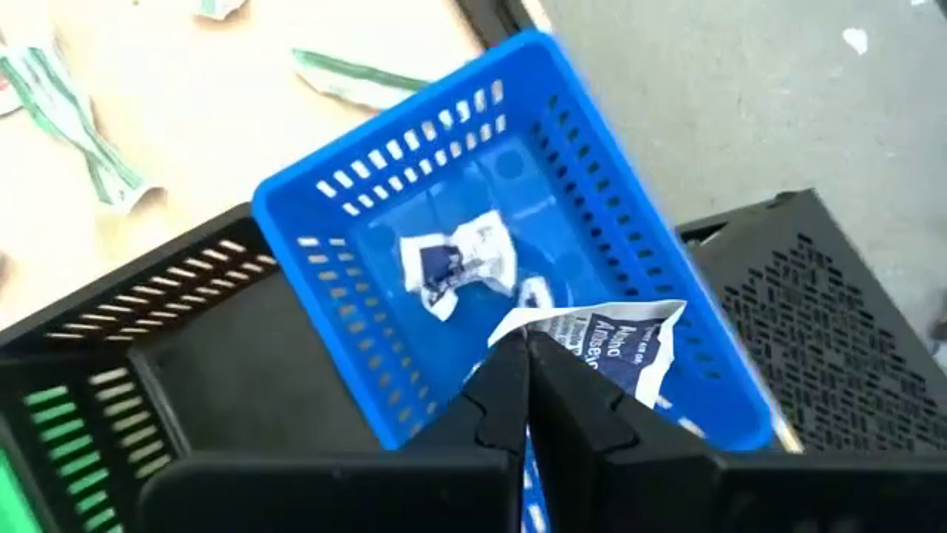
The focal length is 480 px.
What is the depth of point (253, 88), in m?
0.21
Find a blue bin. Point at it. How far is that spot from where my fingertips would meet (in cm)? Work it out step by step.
Where the fingertips would meet: at (523, 350), depth ≈ 10.9 cm
Blue bin: at (594, 193), depth ≈ 17.5 cm
Forward = object depth − fingertip depth = 17.5 − 10.9 = 6.6 cm
Right of the fingertips ≈ 3.2 cm
Down from the fingertips ≈ -4.6 cm
Distance = √(forward² + right² + down²) = √(6.6² + 3.2² + (-4.6)²) = 8.7 cm
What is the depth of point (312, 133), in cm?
21.1
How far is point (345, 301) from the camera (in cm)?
17.3
